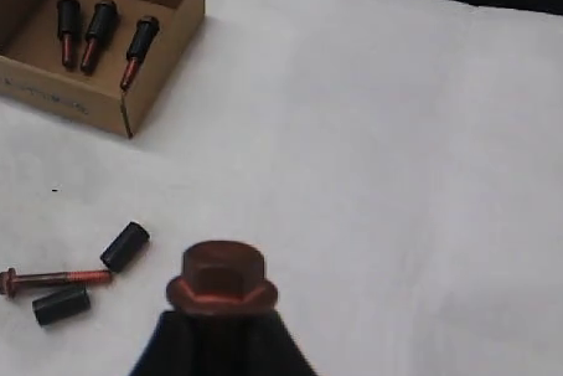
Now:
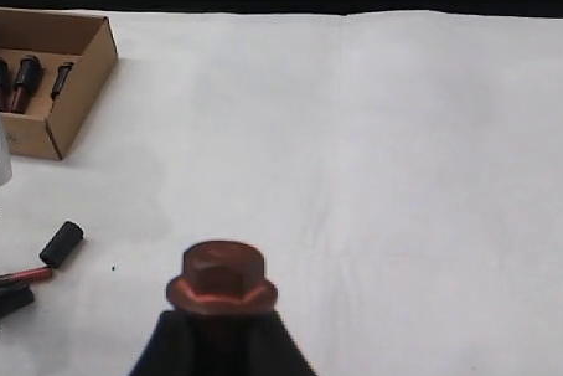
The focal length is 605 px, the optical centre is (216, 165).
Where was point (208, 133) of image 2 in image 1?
[300, 133]
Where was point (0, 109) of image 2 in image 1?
[69, 66]
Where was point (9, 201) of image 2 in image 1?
[70, 180]
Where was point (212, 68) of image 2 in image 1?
[312, 50]
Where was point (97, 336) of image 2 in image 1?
hidden
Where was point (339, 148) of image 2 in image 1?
[449, 179]
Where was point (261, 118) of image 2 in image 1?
[362, 124]
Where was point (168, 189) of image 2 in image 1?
[248, 196]
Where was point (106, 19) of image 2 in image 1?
out of view
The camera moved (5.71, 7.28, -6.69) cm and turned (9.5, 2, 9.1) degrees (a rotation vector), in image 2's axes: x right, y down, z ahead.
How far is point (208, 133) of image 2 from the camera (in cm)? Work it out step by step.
Match in image 1: (300, 133)
Lens distortion: small
Corrected for the turn = (300, 133) rotated by (-9.5, -2, -9.1) degrees = (281, 222)
Parallax in y = 222 − 133 = 89 px
Pixels from centre = 222 − 165 = 57 px
Depth = (focal length × move down − pixels from centre × move ahead) / parallax = (605 × 7.28 − 57 × (-6.69)) / 89 = (4404.4 − (-381.33)) / 89 = 4785.73 / 89 = 53.8 cm
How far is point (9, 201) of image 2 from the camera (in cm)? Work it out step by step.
Match in image 1: (70, 180)
Lens distortion: small
Corrected for the turn = (70, 180) rotated by (-9.5, -2, -9.1) degrees = (57, 307)
Parallax in y = 307 − 201 = 106 px
Pixels from centre = 307 − 165 = 142 px
Depth = (focal length × move down − pixels from centre × move ahead) / parallax = (605 × 7.28 − 142 × (-6.69)) / 106 = (4404.4 − (-949.98)) / 106 = 5354.38 / 106 = 50.5 cm
